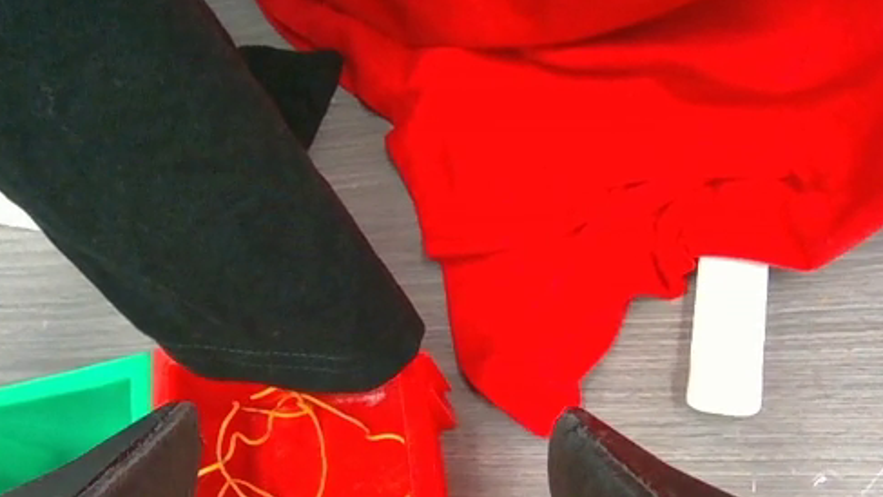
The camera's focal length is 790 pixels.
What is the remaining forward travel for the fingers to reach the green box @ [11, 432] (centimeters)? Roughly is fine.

In the pointing direction, the distance still to close between the jaws and the green box @ [11, 432] is 13cm.

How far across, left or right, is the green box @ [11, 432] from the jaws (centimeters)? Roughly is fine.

The sideways correction needed to align the end effector with the green box @ [11, 432] is 18cm left.

